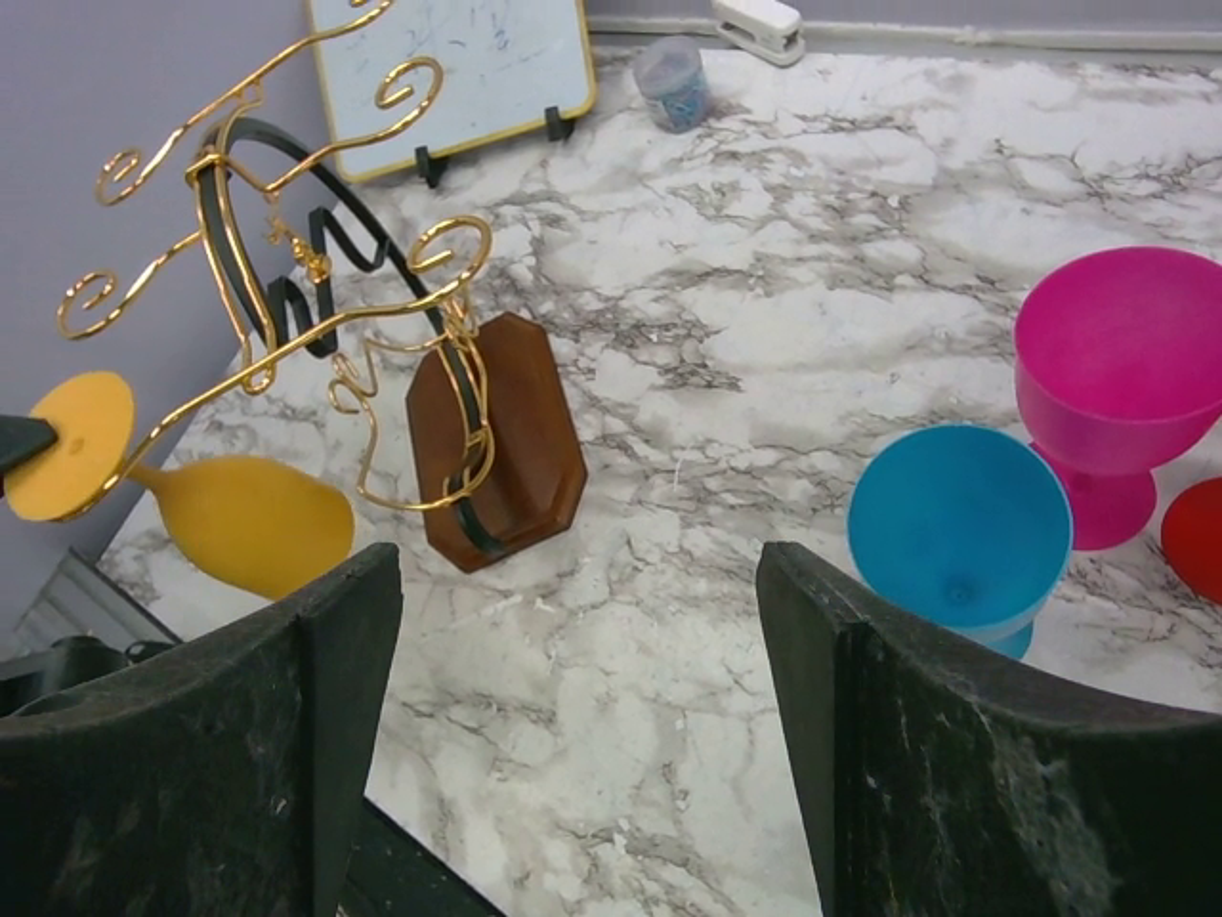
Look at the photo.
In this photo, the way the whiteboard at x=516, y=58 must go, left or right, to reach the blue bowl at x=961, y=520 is right.
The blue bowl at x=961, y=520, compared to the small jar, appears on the right side in the image.
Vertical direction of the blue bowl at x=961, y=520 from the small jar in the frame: down
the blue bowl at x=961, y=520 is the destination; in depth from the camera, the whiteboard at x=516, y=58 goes closer
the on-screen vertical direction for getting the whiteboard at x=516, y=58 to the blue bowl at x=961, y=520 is down
